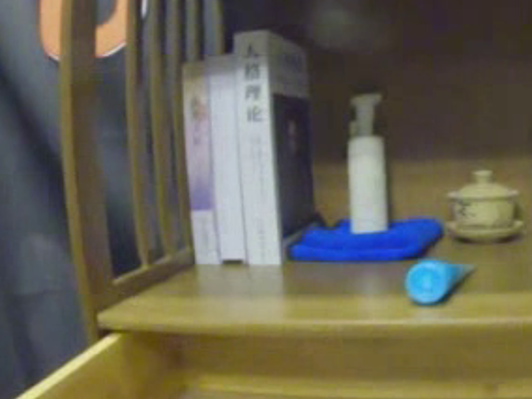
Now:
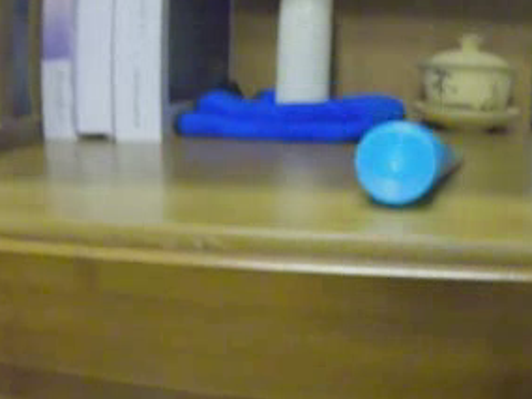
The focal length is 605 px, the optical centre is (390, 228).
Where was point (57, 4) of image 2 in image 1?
[197, 171]
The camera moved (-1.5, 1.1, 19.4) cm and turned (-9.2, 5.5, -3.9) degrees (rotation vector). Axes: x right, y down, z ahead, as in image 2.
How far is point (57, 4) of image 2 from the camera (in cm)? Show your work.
In image 1: (197, 171)
Lens distortion: too large to triangulate
Depth ≈ 38.2 cm
